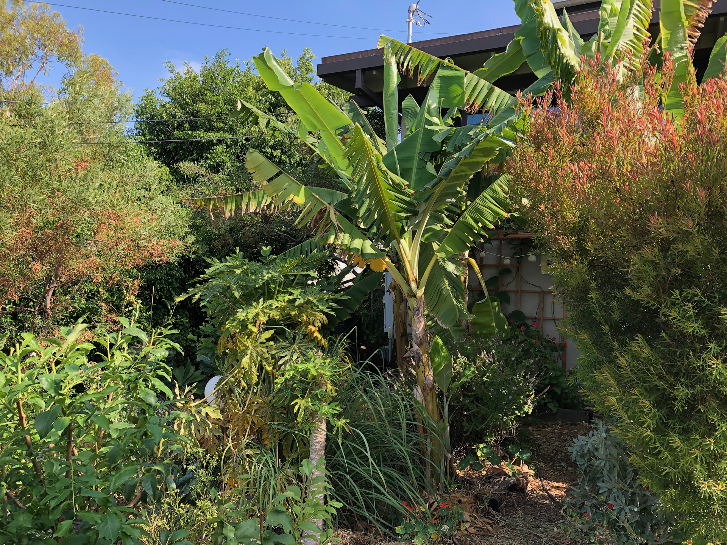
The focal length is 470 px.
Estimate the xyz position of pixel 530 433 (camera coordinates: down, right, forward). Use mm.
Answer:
(1994, 2064, 5809)

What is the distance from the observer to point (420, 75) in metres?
5.33

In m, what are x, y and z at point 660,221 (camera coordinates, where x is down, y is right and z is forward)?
(-0.26, 1.49, 2.36)

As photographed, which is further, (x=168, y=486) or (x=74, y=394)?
(x=168, y=486)

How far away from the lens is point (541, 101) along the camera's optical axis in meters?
3.32

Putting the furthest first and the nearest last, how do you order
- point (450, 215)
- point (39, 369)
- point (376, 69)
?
point (376, 69), point (450, 215), point (39, 369)

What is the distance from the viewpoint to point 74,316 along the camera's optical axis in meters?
7.73

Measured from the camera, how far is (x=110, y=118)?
8.62 m

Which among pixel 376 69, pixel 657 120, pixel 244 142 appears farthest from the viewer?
pixel 244 142

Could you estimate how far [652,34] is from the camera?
21.0ft

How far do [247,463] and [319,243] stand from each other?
238 centimetres

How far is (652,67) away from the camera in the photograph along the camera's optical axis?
4.16 meters

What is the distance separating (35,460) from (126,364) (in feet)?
1.85

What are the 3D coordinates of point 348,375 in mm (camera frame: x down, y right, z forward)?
(955, -142, 4344)

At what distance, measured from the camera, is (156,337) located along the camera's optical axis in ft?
9.49

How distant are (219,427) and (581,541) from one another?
9.59 feet

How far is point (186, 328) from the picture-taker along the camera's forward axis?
8766 mm

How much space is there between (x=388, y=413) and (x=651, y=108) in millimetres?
3154

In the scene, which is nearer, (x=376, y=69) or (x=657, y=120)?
(x=657, y=120)

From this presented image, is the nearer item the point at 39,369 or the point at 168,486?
the point at 39,369

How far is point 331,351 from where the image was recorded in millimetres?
5004

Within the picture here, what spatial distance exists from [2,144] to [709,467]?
7.65 meters

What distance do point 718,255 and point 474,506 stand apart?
2822 mm
